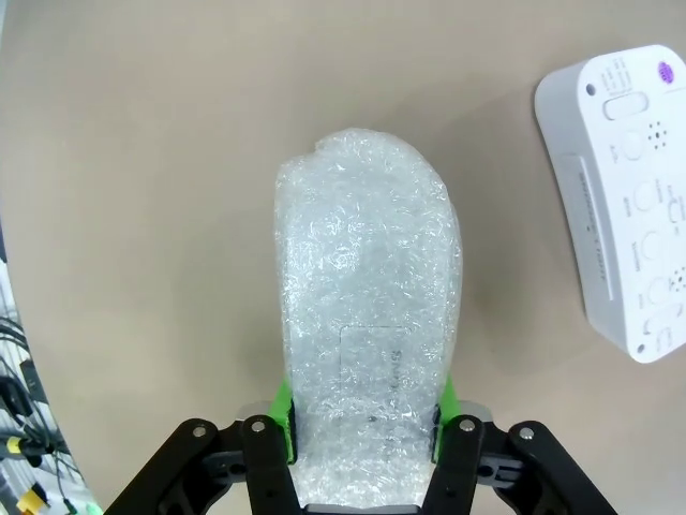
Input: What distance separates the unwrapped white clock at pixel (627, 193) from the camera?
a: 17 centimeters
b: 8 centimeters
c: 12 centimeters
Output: c
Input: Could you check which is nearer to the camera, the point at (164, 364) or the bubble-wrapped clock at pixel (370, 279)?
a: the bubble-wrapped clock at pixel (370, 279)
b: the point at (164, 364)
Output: a
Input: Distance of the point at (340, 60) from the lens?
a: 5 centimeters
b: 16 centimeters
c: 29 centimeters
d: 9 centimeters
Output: b
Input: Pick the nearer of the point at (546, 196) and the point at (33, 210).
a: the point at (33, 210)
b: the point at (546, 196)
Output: b
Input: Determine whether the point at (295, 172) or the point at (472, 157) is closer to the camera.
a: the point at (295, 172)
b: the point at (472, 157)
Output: a
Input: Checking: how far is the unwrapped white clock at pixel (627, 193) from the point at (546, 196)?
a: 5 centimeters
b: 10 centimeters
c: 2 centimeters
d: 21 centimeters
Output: a
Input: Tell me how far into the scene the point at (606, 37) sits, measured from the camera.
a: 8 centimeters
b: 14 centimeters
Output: b
